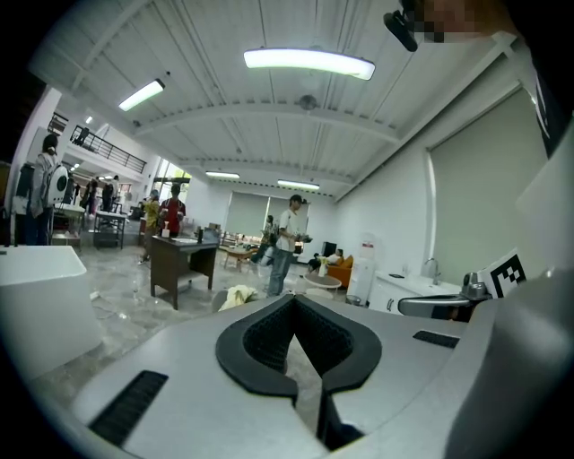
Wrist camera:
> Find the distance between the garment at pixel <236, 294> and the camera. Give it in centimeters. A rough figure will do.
I'd estimate 44 centimeters.
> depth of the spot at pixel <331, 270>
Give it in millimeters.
Approximately 2782 millimeters.
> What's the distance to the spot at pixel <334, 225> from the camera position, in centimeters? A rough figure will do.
The camera is 485 centimeters from the spot at pixel <334, 225>.
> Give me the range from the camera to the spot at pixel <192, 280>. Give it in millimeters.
It's 1923 millimeters away.
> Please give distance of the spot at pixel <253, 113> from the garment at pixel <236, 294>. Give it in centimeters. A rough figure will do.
The distance is about 224 centimeters.
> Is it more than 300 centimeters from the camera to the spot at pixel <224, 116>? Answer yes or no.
No
